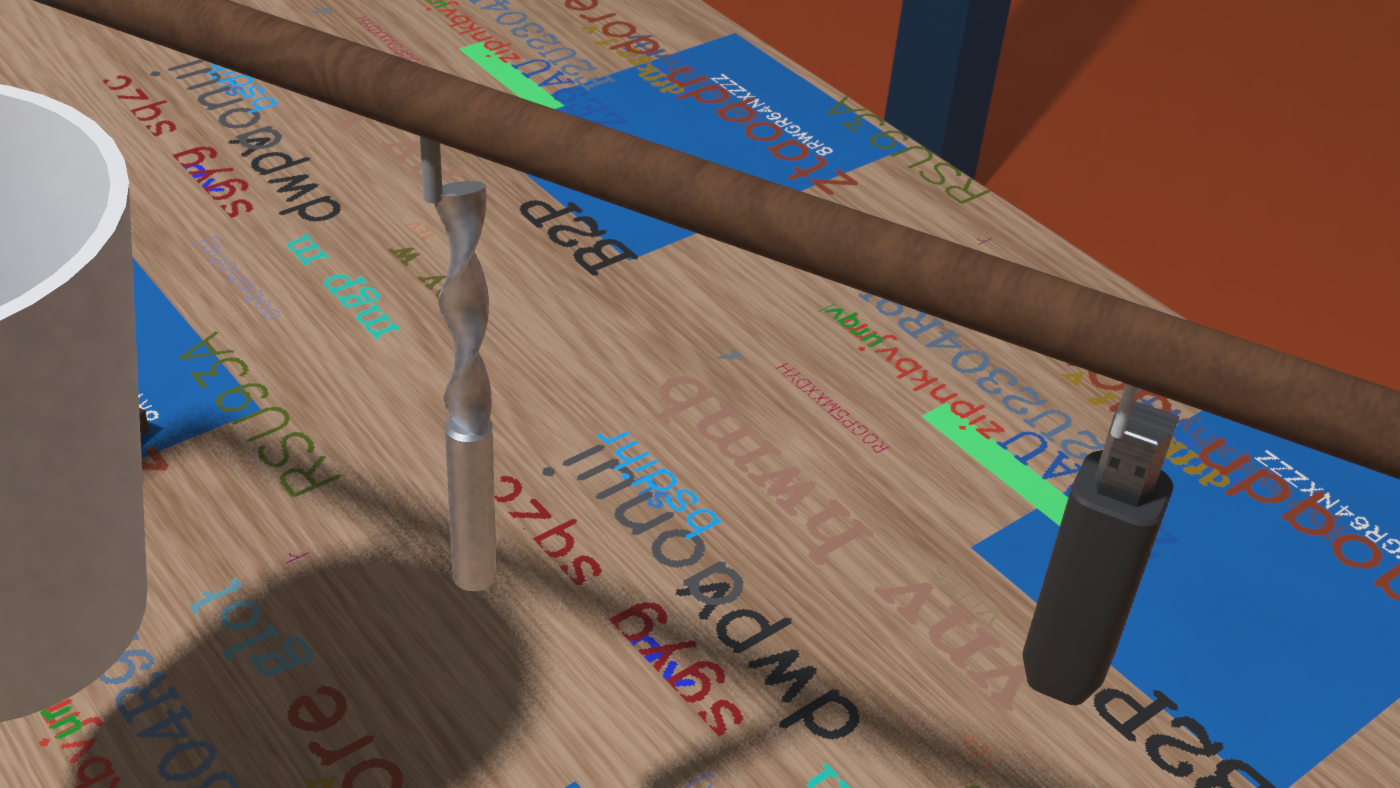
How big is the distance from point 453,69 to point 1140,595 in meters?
0.352

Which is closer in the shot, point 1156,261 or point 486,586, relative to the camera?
point 486,586

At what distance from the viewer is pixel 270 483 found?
1.553 ft

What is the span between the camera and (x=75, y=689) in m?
0.318

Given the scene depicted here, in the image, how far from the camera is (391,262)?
1.828ft

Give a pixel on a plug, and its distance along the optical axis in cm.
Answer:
(1099, 558), 22.9 cm

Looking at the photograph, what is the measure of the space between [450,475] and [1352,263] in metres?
1.779

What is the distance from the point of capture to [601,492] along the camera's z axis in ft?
1.572

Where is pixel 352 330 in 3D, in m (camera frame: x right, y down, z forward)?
(-0.113, -0.021, 0.528)

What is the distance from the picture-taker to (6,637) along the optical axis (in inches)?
11.63

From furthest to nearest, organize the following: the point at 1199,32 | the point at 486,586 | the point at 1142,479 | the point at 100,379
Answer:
the point at 1199,32
the point at 486,586
the point at 100,379
the point at 1142,479

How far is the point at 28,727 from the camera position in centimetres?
40.4

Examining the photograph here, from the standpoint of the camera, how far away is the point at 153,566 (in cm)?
44.6

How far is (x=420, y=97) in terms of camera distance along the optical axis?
0.781 feet

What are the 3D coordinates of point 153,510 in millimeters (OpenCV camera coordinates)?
(-155, 33, 462)

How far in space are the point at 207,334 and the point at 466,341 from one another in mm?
277

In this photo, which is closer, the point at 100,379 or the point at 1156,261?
the point at 100,379

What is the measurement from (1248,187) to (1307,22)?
484 mm
